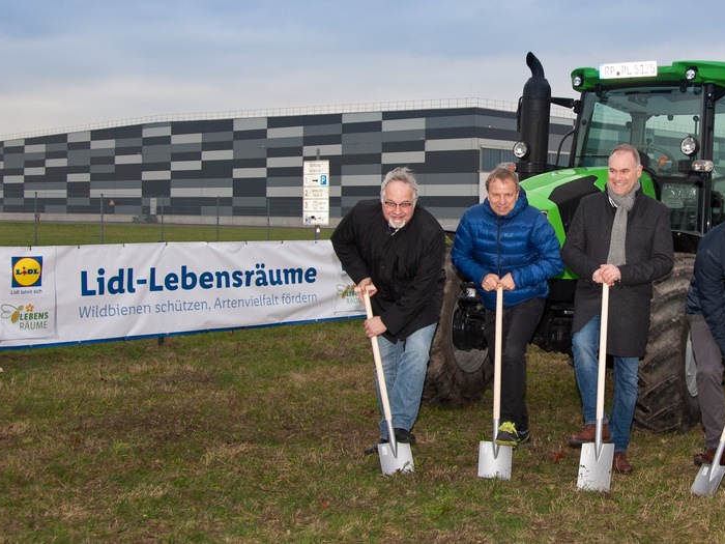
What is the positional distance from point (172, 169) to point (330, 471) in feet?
239

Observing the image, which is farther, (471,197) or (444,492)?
(471,197)

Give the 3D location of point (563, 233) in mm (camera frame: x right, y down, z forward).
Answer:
(1412, -269, 6943)

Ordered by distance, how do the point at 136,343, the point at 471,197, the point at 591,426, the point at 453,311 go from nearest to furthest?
the point at 591,426 < the point at 453,311 < the point at 136,343 < the point at 471,197

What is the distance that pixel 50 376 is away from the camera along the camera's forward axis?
29.6 feet

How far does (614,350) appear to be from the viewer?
5690 mm

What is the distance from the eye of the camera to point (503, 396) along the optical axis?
19.9 ft

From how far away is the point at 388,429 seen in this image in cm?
575

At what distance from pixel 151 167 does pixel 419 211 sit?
241ft

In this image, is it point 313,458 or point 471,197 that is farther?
point 471,197

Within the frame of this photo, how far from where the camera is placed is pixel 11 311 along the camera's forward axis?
10.4 meters

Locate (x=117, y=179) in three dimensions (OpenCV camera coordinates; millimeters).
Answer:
(-19184, -7229, 78917)

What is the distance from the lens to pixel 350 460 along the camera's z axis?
5.99 meters

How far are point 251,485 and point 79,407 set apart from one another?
261 cm

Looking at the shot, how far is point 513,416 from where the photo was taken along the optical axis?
6084 mm

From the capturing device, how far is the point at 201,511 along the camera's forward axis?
195 inches

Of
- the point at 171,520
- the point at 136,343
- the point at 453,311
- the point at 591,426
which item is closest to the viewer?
the point at 171,520

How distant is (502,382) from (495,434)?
47 cm

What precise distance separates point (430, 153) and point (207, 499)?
194ft

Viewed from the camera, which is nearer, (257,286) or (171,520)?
(171,520)

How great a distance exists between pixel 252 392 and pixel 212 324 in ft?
12.6

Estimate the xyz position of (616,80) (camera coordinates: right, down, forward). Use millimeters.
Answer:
(2094, -1578, 8142)

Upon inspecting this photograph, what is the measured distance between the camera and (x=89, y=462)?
5884 millimetres
